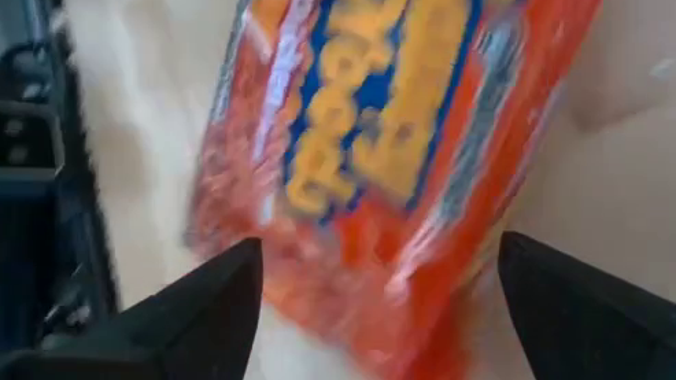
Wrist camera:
Looking from the camera, how much further away is the point at (x=268, y=350) than the point at (x=658, y=0)? (Unit: millimetres) No need to be exact.

72

Looking from the camera, how much further away is the point at (x=122, y=93) than the packet located at (x=409, y=139)? (Unit: millimetres) No need to be exact.

136

Looking from the camera, how much further away is the point at (x=359, y=254) than the point at (x=180, y=329)? (Unit: millimetres) No need to be exact.

59

Compute the depth of the point at (x=453, y=152) in camera coordinates. (Unit: millimetres) No need to be exact.

107

Determine the distance from the point at (x=453, y=152) to the packet located at (x=409, y=139). (Unit: millimetres) No need to be exact.

12

